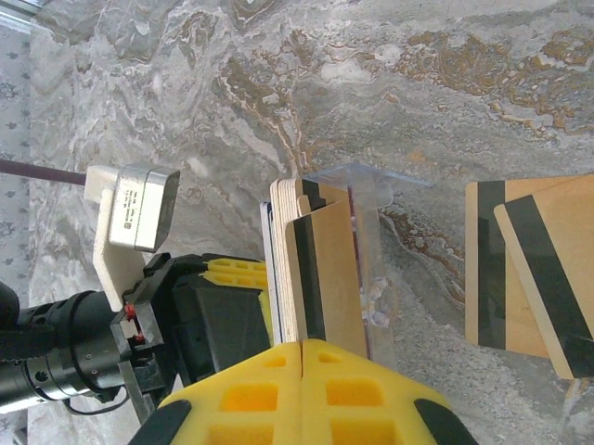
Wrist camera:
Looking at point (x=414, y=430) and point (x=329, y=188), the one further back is point (x=329, y=188).
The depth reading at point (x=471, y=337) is 190 mm.
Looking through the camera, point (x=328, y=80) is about 243 mm away.
